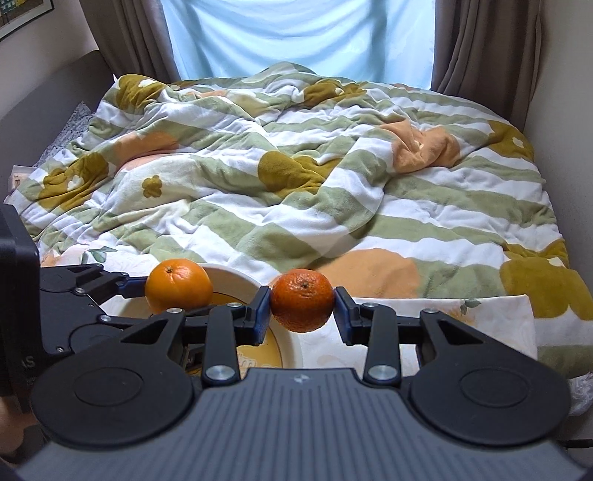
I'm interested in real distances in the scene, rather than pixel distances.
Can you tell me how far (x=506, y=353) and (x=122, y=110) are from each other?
117.0cm

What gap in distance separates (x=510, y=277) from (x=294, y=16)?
4.142 ft

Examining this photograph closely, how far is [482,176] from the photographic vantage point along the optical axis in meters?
0.566

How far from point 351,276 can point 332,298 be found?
0.302 meters

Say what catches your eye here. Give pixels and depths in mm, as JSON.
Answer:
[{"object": "rumpled striped blanket", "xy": [296, 177], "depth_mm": 580}, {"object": "flowered cloth", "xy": [481, 314], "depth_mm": 215}]

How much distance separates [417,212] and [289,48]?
1029mm

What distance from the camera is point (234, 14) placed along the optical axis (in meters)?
0.999

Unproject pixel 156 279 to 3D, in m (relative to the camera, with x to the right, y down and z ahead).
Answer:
(-0.101, 0.037, 0.173)

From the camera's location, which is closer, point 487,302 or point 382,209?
point 487,302

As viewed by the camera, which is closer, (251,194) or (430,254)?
(430,254)

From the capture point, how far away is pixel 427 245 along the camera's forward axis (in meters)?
0.456

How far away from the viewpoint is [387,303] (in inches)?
10.08

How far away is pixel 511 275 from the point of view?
0.350 meters

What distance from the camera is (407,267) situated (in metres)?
0.415

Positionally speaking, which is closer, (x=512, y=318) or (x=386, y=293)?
(x=512, y=318)

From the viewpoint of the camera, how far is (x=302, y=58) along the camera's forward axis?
113.4 cm

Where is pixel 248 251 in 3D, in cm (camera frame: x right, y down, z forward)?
(-8.6, 4.0, 45.7)

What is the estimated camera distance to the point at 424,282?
0.390 m
